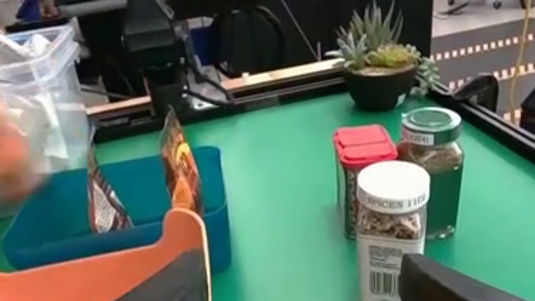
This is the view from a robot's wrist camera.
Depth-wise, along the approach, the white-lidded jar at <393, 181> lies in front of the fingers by 179 millimetres.
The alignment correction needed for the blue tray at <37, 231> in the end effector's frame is 217 millimetres to the left and 127 millimetres down.
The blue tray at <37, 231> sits 380 millimetres from the gripper's fingertips.
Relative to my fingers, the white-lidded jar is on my right.
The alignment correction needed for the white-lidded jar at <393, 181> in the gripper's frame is 70 millimetres to the right and 41 millimetres down.
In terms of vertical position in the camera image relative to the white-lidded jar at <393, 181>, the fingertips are further down.
